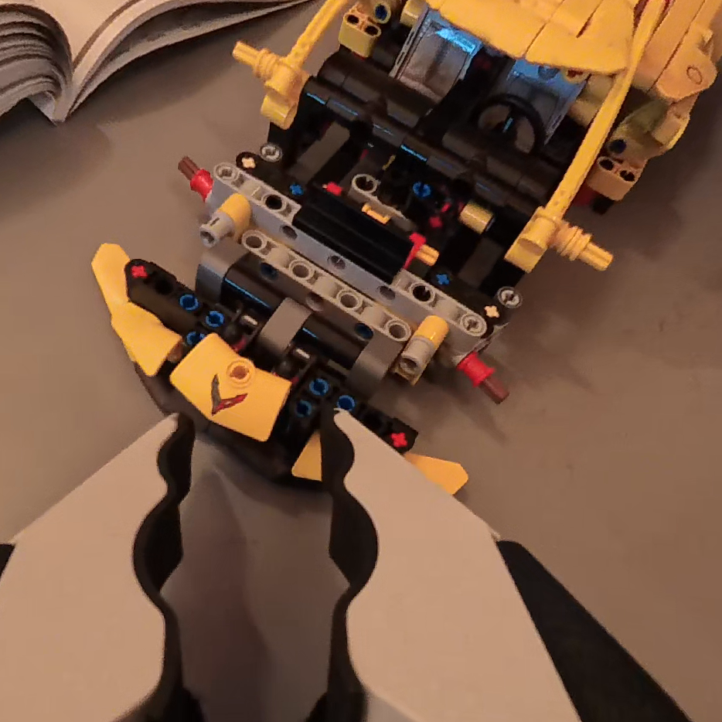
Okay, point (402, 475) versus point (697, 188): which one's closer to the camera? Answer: point (402, 475)
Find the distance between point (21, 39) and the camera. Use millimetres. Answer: 184
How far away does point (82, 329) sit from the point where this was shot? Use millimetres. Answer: 173
